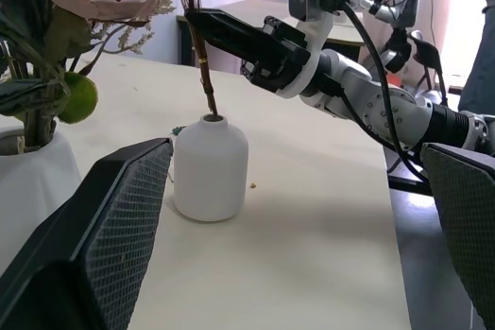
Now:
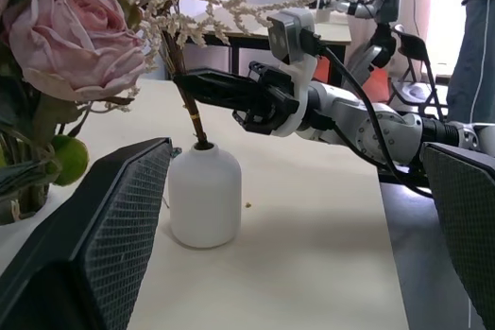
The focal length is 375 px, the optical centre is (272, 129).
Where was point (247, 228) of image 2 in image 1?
[252, 206]
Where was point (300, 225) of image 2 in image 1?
[306, 207]
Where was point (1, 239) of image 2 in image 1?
[4, 170]
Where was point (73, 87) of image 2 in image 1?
out of view
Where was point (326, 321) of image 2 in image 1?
[326, 299]
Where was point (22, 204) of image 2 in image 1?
[27, 138]
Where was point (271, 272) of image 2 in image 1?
[273, 249]
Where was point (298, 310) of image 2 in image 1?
[299, 287]
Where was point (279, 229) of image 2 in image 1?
[283, 209]
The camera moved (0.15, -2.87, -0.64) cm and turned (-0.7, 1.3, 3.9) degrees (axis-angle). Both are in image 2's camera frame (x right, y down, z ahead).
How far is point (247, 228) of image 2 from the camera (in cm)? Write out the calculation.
Match in image 1: (252, 206)
Lens distortion: small
Without the rotation = (252, 206) rotated by (0.7, -1.3, -3.9) degrees = (249, 203)
Disparity in y = 203 − 228 = -25 px
Pixels from centre = 203 − 129 = 74 px
Depth = (focal length × move down − pixels from centre × move ahead) / disparity = (375 × (-2.87) − 74 × (-0.64)) / (-25) = (-1076.25 − (-47.36)) / (-25) = -1028.89 / (-25) = 41.2 cm
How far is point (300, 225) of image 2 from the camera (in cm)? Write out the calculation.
Match in image 1: (306, 207)
Lens distortion: small
Without the rotation = (306, 207) rotated by (0.7, -1.3, -3.9) degrees = (302, 200)
Disparity in y = 200 − 225 = -25 px
Pixels from centre = 200 − 129 = 71 px
Depth = (focal length × move down − pixels from centre × move ahead) / disparity = (375 × (-2.87) − 71 × (-0.64)) / (-25) = (-1076.25 − (-45.44)) / (-25) = -1030.81 / (-25) = 41.2 cm
